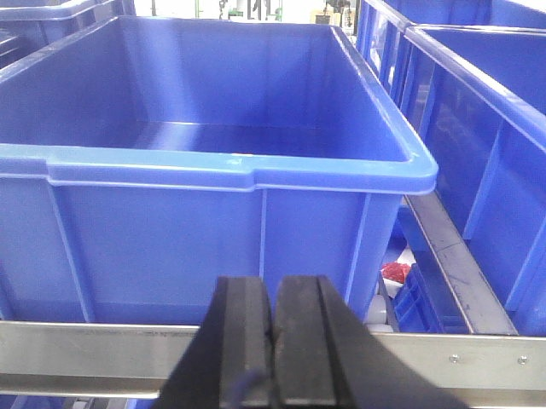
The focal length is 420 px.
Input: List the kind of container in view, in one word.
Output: Bins
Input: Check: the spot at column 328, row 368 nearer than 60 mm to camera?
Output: no
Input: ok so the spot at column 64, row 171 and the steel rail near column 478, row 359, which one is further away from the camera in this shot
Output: steel rail near column 478, row 359
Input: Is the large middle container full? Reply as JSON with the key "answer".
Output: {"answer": "no"}
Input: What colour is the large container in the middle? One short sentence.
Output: The large container is blue.
